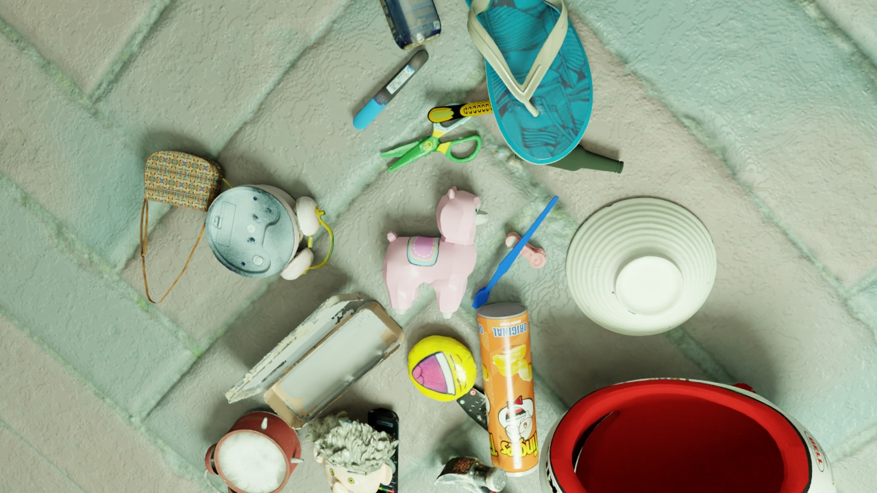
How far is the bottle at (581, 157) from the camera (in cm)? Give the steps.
Opposite edges: (548, 164), (623, 167)
Real size across the line of sight ≈ 8.7 cm
Size in pixels = √((623 − 548)² + (167 − 164)²) = 75 px
Focal length ≈ 630 px
Distance = focal length × real size / size in pixels = 630 × 8.7 / 75 = 73.1 cm
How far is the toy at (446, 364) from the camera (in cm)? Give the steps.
Opposite edges: (408, 368), (476, 368)
Real size across the line of sight ≈ 9.0 cm
Size in pixels = 476 − 408 = 68 px
Distance = focal length × real size / size in pixels = 630 × 9.0 / 68 = 83.4 cm
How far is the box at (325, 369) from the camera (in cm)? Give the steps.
Opposite edges: (227, 400), (402, 329)
Real size across the line of sight ≈ 24.6 cm
Size in pixels = √((402 − 227)² + (400 − 329)²) = 189 px
Distance = focal length × real size / size in pixels = 630 × 24.6 / 189 = 82.0 cm
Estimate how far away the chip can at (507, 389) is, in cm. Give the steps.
Opposite edges: (501, 302), (517, 476)
Real size across the line of sight ≈ 22.1 cm
Size in pixels = √((517 − 501)² + (476 − 302)²) = 175 px
Distance = focal length × real size / size in pixels = 630 × 22.1 / 175 = 79.6 cm
